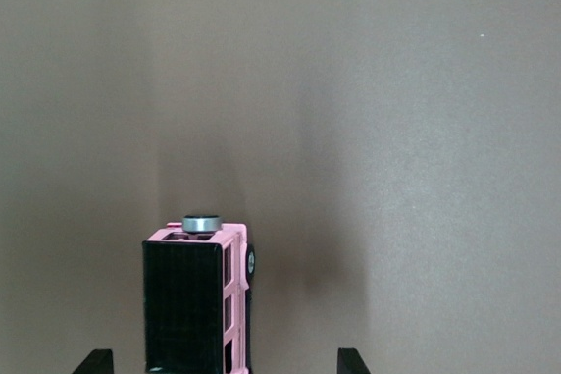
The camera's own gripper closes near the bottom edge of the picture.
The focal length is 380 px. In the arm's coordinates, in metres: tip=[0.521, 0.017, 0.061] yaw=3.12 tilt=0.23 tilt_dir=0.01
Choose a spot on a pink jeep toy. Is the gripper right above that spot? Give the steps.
Pink jeep toy: at (198, 259)
Spot straight below the gripper: (259, 303)
Offset right in the picture ≈ -0.019 m
Offset up in the picture ≈ 0.038 m
Picture right, in the arm's axes = (cos(yaw), sin(yaw)) = (cos(3.12), sin(3.12)) = (-1.000, 0.022)
Picture up, in the arm's axes = (-sin(yaw), cos(yaw)) = (-0.022, -1.000)
Move = offset right × picture right + offset up × picture up = -0.019 × (-1.000, 0.022) + 0.038 × (-0.022, -1.000) = (0.018, -0.038) m
Target = tip + move = (0.521, 0.017) + (0.018, -0.038) = (0.539, -0.021) m
Length of the move = √(0.018² + (-0.038)²) = 0.042 m
Lined up (within 0.02 m)? 0.042 ≥ 0.02, so no
